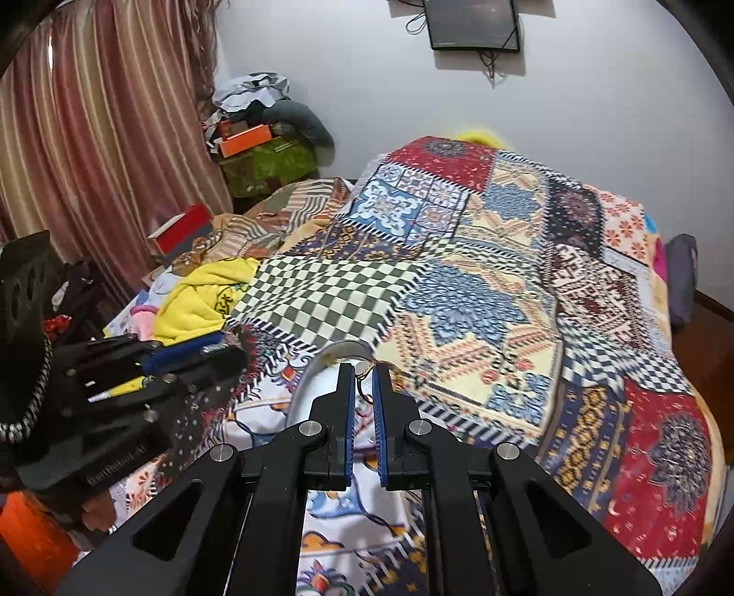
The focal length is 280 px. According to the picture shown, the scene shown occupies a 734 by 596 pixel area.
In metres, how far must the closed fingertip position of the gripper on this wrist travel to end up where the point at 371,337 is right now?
0.15

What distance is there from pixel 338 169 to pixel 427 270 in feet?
5.18

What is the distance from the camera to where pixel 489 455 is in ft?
0.22

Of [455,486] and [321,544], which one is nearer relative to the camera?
[455,486]

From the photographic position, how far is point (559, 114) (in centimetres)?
77.4

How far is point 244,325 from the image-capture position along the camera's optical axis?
0.33m

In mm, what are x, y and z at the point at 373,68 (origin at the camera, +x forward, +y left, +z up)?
(1064, -78, 1188)

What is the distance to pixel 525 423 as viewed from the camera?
17.7 cm

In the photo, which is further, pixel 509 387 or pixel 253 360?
pixel 253 360

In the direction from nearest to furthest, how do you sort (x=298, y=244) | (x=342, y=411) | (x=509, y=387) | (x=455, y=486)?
1. (x=455, y=486)
2. (x=342, y=411)
3. (x=509, y=387)
4. (x=298, y=244)

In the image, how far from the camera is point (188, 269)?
2.520 feet

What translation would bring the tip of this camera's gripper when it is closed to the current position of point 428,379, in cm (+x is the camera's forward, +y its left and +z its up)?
(9.9, -5.9, -2.7)

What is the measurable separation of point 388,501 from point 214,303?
43.8 centimetres

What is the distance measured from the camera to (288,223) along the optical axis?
0.94 metres

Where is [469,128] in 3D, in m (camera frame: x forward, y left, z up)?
(1.077, -0.530, 0.826)

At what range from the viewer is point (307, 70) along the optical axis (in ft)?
3.98

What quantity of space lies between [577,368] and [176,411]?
30.5 centimetres

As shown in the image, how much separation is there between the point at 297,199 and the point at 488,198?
2.412 feet

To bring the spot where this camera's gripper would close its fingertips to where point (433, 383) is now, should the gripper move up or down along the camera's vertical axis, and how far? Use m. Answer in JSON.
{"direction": "down", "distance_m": 0.030}

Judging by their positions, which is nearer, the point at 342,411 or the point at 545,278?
the point at 342,411

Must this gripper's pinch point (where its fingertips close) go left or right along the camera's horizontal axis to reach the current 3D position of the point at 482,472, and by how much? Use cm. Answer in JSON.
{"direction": "right", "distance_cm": 3.3}

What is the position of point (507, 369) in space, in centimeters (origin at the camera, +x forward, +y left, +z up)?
(21.6, -13.0, -5.7)

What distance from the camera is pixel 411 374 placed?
238 mm

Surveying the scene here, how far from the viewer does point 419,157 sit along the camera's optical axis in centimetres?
58.6

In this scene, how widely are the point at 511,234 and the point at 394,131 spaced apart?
1.14 m

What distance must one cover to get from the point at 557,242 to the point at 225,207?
182.0 centimetres

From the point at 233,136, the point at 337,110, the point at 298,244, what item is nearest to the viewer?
the point at 298,244
